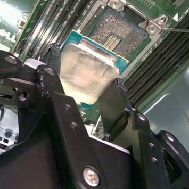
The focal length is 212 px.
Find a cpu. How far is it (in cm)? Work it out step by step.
Pixel: (88, 66)
Opposite edges: (61, 54), (108, 85)
Span in the image = √((108 − 61)² + (85 − 54)²) = 56 px
True span ≈ 4.1 cm
Depth = focal length × true span ÷ span in the image = 212 × 4.1 ÷ 56 = 15.5 cm
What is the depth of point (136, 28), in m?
0.210
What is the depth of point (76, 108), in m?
0.089
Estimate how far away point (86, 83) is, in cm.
15.2
